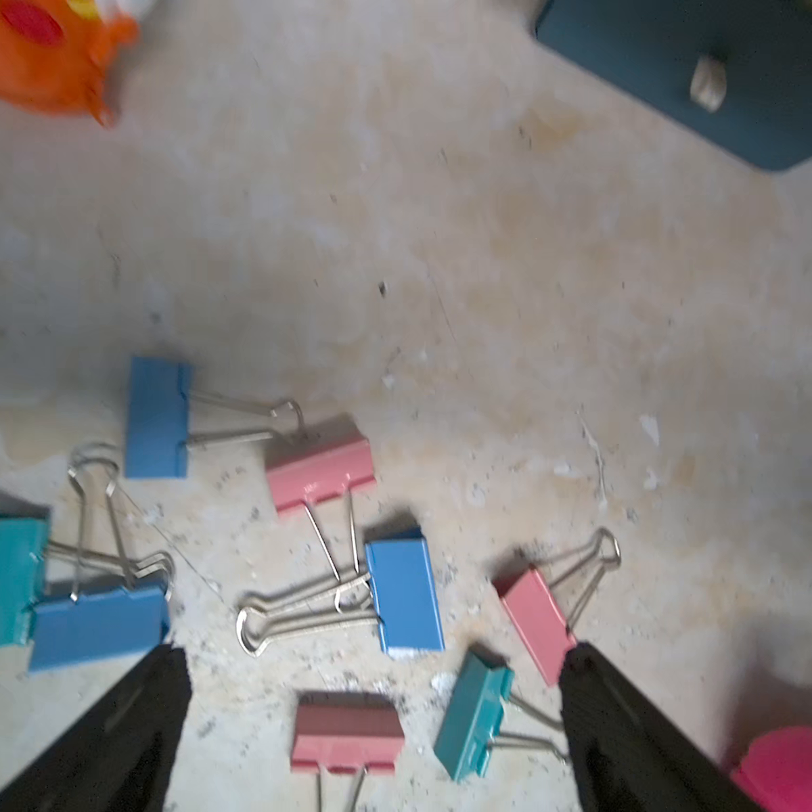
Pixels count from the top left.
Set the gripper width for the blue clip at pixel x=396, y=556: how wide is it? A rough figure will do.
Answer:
Roughly 3cm.
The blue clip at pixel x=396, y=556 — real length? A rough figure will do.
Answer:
My estimate is 5cm.
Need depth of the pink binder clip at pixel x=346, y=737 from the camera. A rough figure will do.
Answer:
21cm.
